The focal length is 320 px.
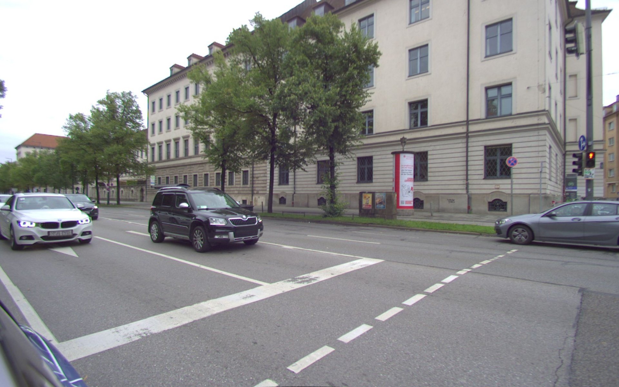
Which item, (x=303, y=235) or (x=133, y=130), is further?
(x=133, y=130)

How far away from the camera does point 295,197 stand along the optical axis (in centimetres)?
3369

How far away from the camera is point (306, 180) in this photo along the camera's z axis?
33.1 metres

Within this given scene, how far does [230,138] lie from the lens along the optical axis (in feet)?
90.2

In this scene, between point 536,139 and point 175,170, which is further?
point 175,170

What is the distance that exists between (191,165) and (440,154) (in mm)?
36485

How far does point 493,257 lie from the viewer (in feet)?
25.6

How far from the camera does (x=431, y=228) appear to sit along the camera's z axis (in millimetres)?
14874

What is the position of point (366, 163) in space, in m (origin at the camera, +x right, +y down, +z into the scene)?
(5.51, -2.51, 28.69)

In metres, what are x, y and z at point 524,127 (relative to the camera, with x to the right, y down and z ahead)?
(14.01, -4.01, 20.52)

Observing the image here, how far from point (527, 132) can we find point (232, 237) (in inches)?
814

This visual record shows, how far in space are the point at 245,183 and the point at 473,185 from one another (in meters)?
26.4

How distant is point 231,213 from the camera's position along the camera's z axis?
8.70 metres

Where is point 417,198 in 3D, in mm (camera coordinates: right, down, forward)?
(8832, 428, 25082)

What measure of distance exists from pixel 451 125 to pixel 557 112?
10.5 m

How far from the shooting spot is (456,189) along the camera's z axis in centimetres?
2328

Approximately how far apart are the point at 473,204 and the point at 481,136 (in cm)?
465

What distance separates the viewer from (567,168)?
1213 inches

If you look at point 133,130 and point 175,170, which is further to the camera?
point 175,170

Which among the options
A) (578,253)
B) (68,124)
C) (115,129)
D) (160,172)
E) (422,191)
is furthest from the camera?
(160,172)

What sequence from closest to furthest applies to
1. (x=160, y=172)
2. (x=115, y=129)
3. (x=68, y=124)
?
(x=115, y=129)
(x=68, y=124)
(x=160, y=172)

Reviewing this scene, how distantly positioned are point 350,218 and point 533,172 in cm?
1192

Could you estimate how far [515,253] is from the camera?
835 cm
